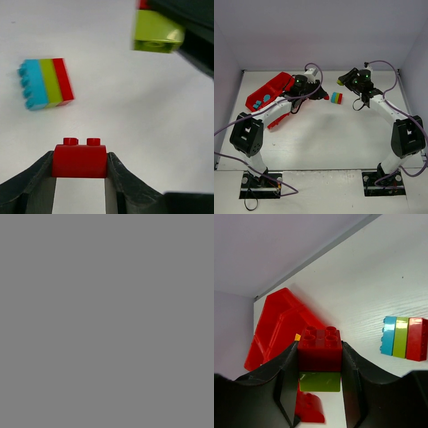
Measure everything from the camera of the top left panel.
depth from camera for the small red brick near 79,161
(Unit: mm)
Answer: 130 mm
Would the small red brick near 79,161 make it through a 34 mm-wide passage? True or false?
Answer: true
